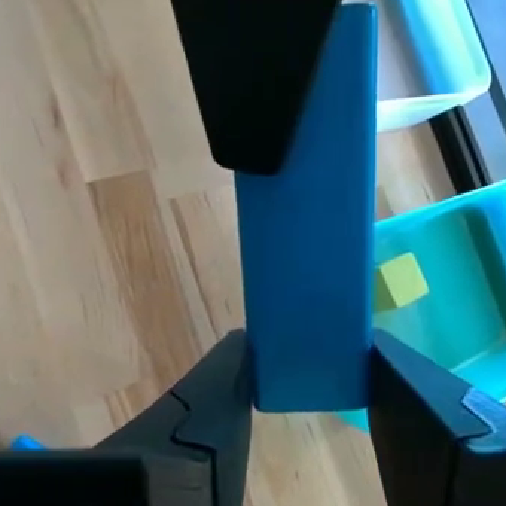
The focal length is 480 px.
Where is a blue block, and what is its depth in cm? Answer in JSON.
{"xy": [305, 207], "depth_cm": 8.3}
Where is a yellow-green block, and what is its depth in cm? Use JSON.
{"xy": [402, 287], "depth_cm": 31.5}
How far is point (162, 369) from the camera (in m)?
0.281
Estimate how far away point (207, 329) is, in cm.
29.7
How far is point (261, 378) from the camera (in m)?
0.092
